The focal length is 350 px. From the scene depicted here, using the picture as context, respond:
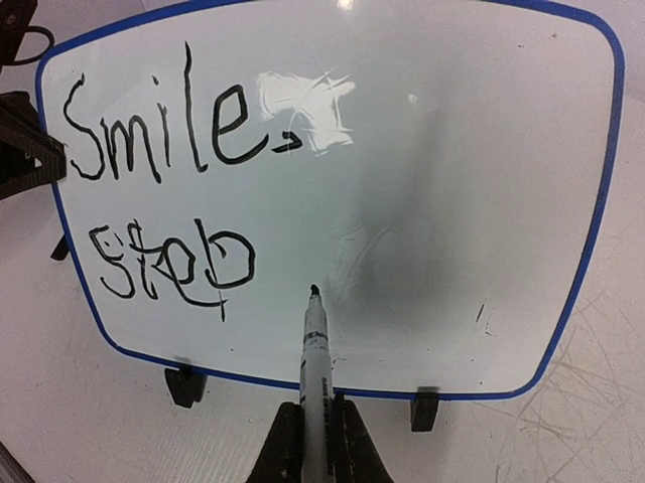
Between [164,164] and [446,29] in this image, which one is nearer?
[446,29]

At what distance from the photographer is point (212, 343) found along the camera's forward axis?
198 millimetres

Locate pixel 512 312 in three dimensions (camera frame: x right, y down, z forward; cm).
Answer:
(10.0, 3.6, 15.6)

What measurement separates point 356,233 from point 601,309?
9.42 inches

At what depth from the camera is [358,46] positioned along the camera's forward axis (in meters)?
0.118

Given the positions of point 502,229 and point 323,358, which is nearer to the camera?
point 323,358

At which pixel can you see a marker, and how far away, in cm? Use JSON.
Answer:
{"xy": [314, 347], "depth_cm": 11.1}

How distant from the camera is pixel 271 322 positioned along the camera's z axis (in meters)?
0.183

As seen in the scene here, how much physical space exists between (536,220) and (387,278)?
7.5 cm

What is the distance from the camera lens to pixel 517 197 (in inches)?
5.19

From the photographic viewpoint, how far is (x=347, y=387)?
19.5cm

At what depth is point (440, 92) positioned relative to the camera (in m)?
0.120

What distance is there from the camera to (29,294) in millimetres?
282

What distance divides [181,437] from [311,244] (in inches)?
6.89

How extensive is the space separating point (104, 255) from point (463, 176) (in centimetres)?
19.9

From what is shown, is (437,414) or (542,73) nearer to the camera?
(542,73)

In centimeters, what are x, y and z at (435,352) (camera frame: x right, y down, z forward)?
(6.5, 6.0, 17.4)

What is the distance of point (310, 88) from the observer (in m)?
0.128
